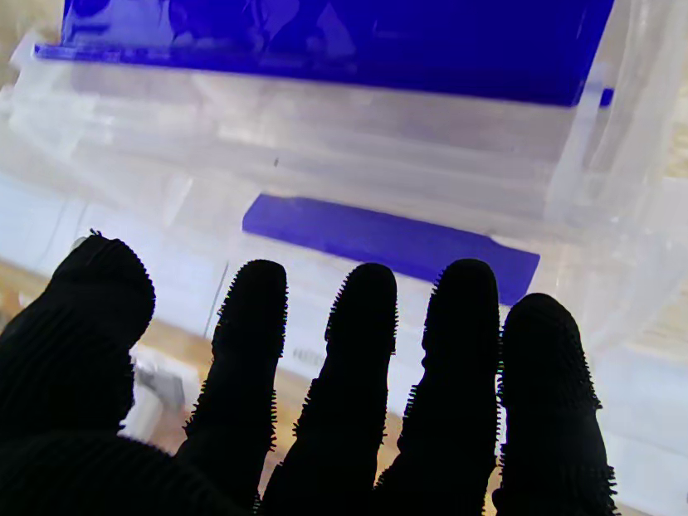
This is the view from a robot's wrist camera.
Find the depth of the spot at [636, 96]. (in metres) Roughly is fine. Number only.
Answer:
0.14
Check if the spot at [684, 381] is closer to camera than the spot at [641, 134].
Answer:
Nope
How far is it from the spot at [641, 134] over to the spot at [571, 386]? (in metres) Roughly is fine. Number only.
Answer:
0.10
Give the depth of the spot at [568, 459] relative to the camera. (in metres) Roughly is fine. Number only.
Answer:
0.09
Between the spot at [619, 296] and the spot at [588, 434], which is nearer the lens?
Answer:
spot at [588, 434]
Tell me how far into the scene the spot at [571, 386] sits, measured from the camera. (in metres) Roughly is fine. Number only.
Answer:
0.10
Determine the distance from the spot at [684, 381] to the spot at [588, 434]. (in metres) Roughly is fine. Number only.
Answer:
0.35
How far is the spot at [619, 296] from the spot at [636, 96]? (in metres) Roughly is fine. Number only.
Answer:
0.18
